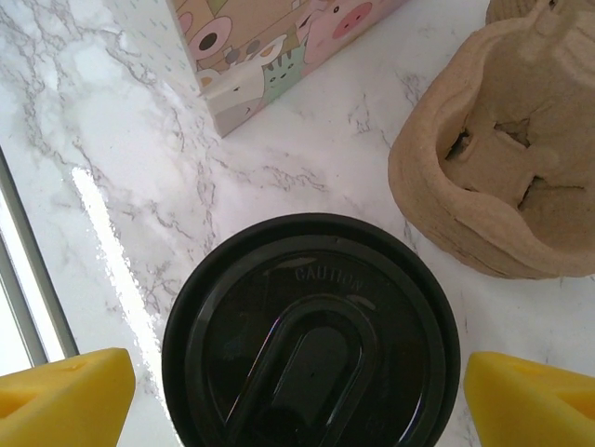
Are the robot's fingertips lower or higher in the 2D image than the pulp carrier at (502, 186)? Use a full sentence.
In the 2D image, the robot's fingertips appear lower than the pulp carrier at (502, 186).
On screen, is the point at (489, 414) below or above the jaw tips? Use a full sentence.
In the shot, the point at (489, 414) is below the jaw tips.
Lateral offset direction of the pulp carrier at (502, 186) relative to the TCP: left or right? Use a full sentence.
From the hand's current position, the pulp carrier at (502, 186) is to the right.
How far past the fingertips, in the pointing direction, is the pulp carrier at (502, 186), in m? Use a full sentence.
Measured along the approach axis, the fingertips are short of the pulp carrier at (502, 186) by 0.117 metres.
